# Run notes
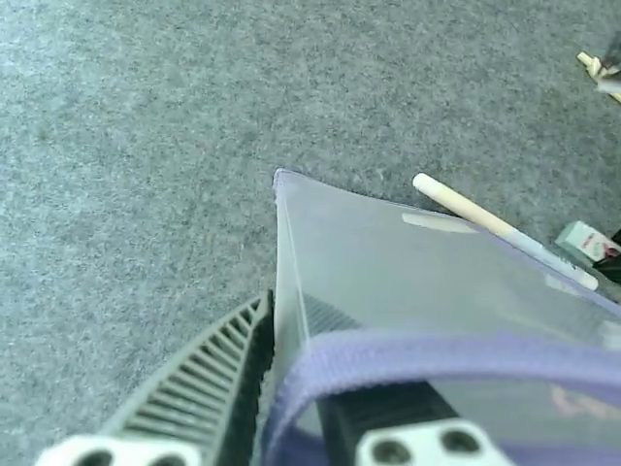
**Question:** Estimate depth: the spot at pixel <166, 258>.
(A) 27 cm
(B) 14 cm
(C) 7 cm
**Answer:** A

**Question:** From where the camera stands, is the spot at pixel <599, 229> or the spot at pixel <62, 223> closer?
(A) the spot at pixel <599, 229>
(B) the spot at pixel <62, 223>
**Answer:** B

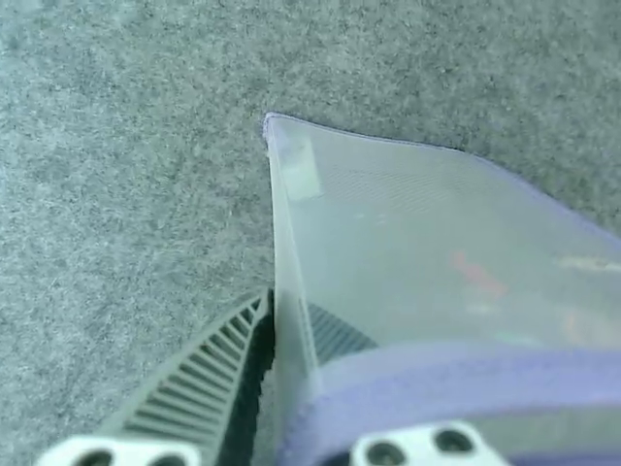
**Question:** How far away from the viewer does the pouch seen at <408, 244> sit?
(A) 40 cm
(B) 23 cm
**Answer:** B

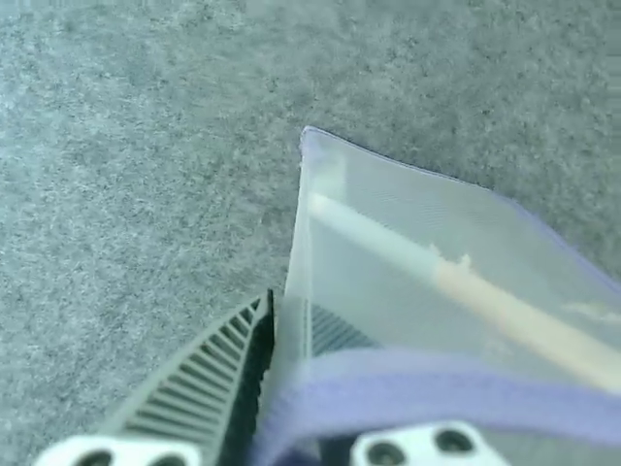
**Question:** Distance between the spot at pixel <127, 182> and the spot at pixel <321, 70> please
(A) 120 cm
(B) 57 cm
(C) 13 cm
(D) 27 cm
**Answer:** C

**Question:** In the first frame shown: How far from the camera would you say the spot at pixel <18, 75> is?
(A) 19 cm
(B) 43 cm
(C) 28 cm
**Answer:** C

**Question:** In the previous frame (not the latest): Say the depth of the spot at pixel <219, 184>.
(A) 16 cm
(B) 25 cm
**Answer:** B

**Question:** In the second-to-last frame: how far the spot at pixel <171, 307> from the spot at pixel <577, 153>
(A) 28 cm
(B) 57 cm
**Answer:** A

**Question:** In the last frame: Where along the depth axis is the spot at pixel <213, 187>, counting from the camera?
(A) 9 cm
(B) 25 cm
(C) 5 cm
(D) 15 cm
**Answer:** B

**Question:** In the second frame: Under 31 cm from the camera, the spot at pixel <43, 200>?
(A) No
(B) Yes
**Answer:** B

